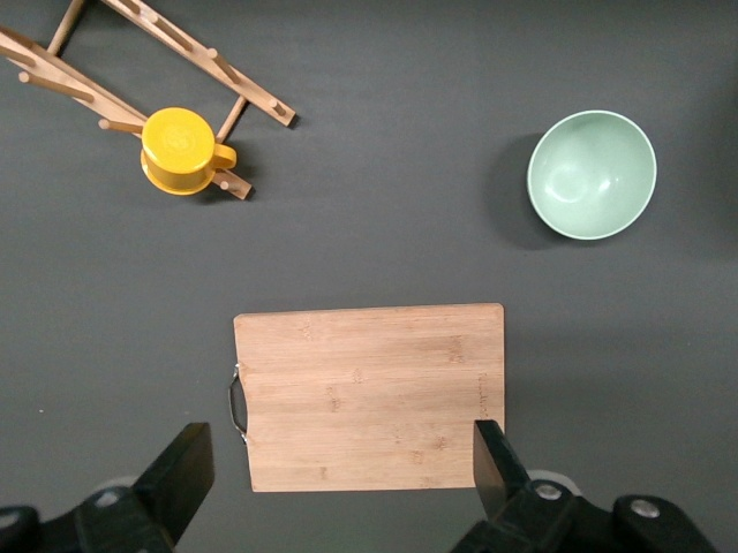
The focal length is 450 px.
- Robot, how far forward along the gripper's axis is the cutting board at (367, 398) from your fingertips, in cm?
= 38.6
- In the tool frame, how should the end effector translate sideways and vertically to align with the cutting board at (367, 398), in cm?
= right 0.3 and down 11.8
